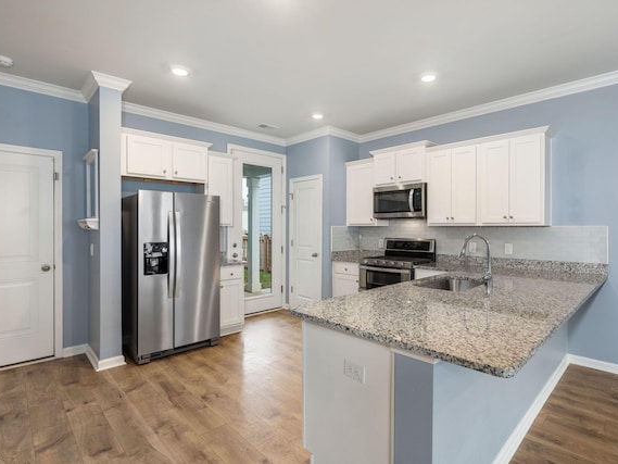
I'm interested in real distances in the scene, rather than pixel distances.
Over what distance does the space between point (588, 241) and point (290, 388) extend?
2996 mm

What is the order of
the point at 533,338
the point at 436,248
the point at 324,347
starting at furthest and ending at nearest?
the point at 436,248, the point at 324,347, the point at 533,338

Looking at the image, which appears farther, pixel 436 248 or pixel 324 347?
pixel 436 248

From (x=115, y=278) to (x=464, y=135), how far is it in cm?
402

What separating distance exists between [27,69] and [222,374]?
3139 mm

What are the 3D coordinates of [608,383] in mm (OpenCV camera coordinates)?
(2530, 1273, 2849)

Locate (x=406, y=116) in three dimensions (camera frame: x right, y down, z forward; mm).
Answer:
(1204, -1414, 4210)

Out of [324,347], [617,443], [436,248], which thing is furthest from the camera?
[436,248]

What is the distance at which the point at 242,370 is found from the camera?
3141 mm

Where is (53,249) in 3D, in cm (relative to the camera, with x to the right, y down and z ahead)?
(-251, 17, 346)

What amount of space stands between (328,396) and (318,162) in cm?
368

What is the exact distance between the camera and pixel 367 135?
16.4 ft

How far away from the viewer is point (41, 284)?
3410mm

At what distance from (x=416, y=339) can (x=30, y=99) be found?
13.2 feet

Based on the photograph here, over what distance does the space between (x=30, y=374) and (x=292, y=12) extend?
3.65m

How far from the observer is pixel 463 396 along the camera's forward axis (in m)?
1.41

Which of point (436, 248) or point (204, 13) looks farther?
point (436, 248)

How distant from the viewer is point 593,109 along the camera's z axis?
123 inches

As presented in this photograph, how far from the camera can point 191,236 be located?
11.7ft

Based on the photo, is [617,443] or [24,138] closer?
[617,443]

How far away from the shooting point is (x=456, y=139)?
406 centimetres

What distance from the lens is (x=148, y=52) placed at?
9.02 feet

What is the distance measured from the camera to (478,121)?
3872mm
